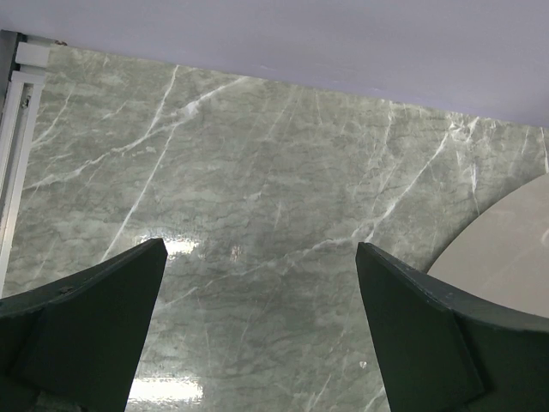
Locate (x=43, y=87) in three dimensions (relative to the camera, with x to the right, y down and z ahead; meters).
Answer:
(-0.210, -0.110, 0.303)

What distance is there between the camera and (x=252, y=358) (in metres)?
0.31

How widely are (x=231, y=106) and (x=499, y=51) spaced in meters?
0.24

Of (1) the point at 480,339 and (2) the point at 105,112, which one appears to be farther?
(2) the point at 105,112

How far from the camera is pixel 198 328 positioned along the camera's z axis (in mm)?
301

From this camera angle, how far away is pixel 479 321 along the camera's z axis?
6.3 cm

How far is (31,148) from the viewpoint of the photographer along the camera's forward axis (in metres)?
0.29

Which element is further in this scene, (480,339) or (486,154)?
(486,154)

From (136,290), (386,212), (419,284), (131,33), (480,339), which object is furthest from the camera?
(386,212)

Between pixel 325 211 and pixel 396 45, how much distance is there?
160mm

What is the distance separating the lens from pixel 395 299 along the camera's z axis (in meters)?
0.10

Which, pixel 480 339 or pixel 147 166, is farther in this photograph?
pixel 147 166

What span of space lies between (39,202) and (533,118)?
20.38 inches

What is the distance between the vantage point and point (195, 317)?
0.991 feet

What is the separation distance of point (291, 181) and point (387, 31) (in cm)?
15.2

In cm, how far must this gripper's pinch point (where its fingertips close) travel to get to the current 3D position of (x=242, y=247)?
17.0

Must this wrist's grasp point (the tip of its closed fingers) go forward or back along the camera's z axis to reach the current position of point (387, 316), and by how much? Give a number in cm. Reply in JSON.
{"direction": "back", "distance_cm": 3.9}

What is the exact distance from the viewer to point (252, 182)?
1.068ft

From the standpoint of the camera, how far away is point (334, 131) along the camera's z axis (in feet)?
1.14

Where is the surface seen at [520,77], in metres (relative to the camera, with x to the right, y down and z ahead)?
(0.234, -0.124, 0.315)

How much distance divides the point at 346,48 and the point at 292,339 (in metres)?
0.27

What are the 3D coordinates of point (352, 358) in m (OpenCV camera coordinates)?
(0.077, 0.145, 0.322)

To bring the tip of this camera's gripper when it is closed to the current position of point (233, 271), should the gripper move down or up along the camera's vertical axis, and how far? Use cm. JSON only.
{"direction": "down", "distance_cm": 4.1}

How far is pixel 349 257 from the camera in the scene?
33.3 centimetres

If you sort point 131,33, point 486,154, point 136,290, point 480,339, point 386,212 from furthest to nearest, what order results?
point 486,154
point 386,212
point 131,33
point 136,290
point 480,339

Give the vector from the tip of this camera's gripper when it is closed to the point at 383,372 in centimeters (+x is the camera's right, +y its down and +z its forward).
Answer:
(4.4, 3.9, -3.4)

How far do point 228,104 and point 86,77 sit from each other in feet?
0.44
